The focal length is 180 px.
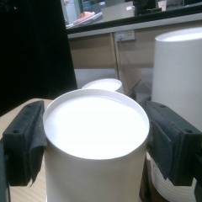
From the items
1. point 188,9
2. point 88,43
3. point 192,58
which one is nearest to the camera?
point 192,58

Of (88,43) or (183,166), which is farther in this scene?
(88,43)

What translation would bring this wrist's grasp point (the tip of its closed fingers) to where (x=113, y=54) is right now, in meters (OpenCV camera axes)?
(0.126, -0.459, 1.694)

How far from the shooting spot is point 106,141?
80mm

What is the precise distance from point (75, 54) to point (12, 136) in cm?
213.4

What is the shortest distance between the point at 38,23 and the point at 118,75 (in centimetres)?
93.2

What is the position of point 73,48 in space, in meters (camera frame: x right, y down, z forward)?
(-0.318, -0.605, 2.083)

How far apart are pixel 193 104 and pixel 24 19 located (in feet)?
4.64

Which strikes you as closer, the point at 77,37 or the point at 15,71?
the point at 15,71

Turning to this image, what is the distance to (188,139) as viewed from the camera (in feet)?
0.24

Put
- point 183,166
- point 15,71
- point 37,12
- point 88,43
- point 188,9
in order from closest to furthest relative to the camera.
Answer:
1. point 183,166
2. point 188,9
3. point 37,12
4. point 15,71
5. point 88,43

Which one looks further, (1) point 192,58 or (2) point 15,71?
(2) point 15,71

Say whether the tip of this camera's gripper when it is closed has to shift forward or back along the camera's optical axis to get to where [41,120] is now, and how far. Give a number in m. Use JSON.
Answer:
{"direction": "back", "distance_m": 0.029}

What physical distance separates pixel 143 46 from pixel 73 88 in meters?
0.72

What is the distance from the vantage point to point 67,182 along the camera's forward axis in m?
0.08

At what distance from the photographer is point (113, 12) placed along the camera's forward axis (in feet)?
5.20

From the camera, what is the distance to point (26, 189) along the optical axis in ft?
0.93

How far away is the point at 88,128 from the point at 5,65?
1.49 m

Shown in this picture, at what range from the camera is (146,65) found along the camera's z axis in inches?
69.08

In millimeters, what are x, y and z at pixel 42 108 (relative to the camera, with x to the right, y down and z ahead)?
(-30, 4, 92)

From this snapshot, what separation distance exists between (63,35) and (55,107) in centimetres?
139.4

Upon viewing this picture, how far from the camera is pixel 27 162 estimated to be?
6.8cm

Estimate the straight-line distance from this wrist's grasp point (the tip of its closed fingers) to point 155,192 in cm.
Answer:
18.4

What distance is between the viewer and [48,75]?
1419 millimetres

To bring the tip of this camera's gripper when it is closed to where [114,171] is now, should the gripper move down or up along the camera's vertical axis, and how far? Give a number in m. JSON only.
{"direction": "down", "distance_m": 0.022}

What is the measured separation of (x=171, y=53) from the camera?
0.17m

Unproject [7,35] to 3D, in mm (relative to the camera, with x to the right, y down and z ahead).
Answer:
(-730, -515, 1354)
